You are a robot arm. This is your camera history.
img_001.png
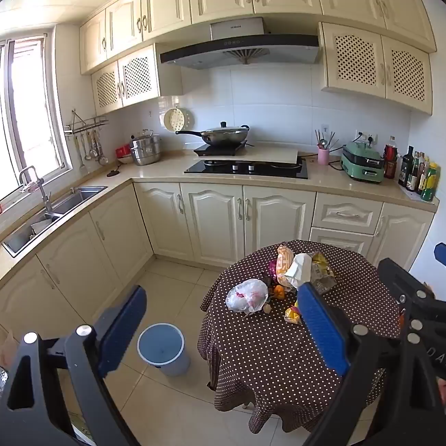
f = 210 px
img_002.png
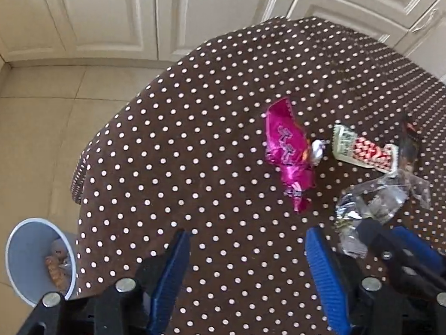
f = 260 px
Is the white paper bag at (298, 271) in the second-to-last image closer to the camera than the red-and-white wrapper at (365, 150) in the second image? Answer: No.
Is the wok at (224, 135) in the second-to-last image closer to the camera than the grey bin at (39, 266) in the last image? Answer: No.
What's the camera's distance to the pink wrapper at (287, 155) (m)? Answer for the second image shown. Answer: 0.193 metres.
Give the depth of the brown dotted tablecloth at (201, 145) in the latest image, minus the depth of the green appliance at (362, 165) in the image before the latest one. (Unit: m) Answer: -0.738 metres.
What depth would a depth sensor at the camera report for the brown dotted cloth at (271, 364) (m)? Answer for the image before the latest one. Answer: 0.400 metres.
